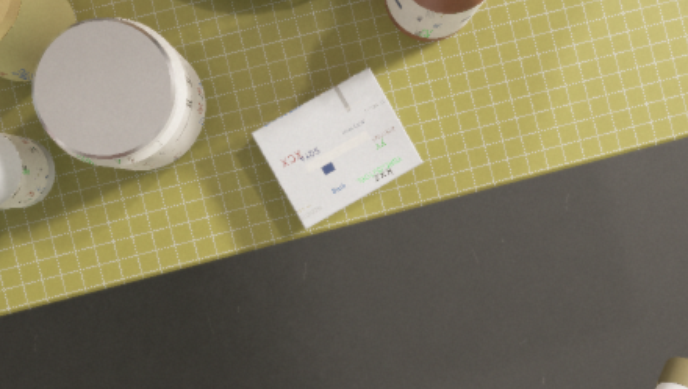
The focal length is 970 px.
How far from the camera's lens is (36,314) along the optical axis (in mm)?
1388

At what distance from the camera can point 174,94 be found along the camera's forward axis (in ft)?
1.71

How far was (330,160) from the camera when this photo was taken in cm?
60.4

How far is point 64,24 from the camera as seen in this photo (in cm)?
59.5

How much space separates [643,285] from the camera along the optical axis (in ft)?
4.61
